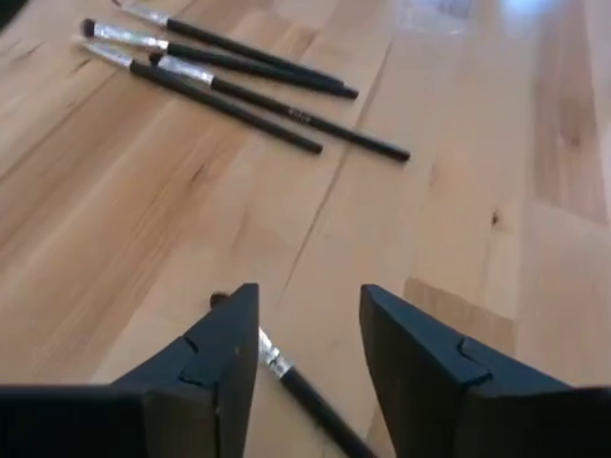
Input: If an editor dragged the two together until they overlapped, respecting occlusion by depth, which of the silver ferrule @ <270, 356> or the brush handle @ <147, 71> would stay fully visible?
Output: the silver ferrule
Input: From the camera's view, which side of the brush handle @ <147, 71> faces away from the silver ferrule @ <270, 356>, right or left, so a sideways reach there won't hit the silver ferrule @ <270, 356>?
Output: left
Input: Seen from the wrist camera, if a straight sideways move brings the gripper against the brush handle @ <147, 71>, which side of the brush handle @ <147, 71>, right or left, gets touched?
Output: right
